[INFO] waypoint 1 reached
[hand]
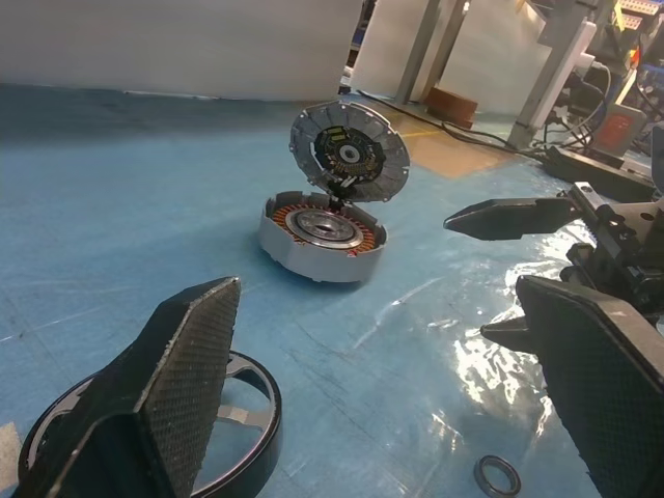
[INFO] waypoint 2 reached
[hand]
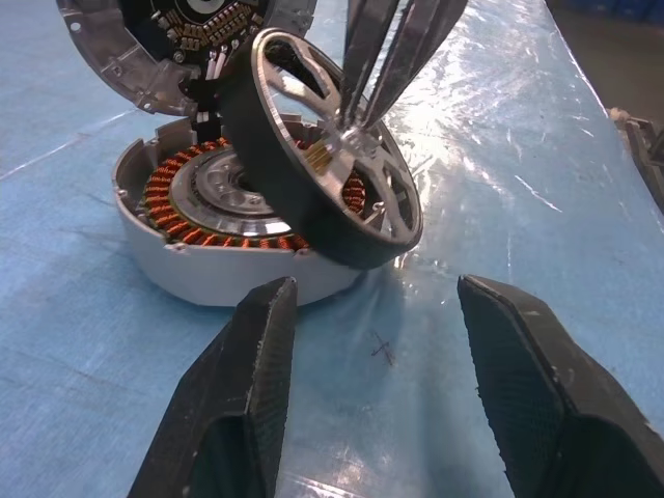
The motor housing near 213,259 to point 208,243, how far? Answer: around 0.005 m
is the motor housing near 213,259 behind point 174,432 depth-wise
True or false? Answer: true
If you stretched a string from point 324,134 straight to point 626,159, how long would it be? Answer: around 0.219 m
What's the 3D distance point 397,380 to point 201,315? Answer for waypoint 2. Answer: around 0.067 m
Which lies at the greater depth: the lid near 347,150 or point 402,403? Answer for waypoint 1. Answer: the lid near 347,150
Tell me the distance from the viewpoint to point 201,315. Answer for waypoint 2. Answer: around 0.134 m
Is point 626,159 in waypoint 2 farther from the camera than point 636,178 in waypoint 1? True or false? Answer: false
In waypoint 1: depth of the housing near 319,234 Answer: around 0.285 m
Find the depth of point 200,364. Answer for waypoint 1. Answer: around 0.079 m
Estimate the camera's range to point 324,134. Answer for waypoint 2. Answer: around 0.121 m
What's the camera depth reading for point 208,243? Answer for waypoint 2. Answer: around 0.113 m
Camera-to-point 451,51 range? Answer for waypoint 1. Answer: around 1.062 m
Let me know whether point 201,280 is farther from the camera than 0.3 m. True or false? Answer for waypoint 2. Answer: false
